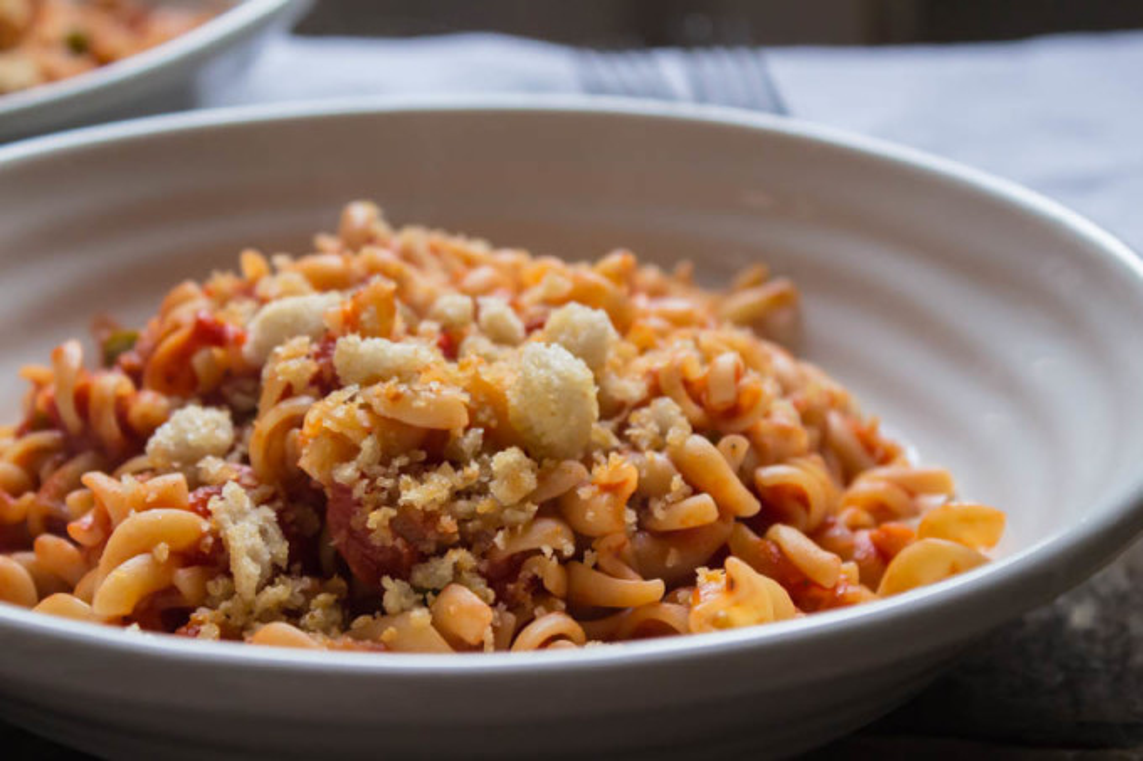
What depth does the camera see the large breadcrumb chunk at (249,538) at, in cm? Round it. 36 cm
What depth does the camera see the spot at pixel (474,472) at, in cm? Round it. 37 cm
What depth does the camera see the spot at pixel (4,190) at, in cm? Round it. 44 cm
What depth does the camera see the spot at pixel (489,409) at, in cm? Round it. 37 cm
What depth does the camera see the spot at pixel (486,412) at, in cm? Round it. 37 cm
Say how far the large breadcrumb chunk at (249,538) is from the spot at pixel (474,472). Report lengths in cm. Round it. 4 cm
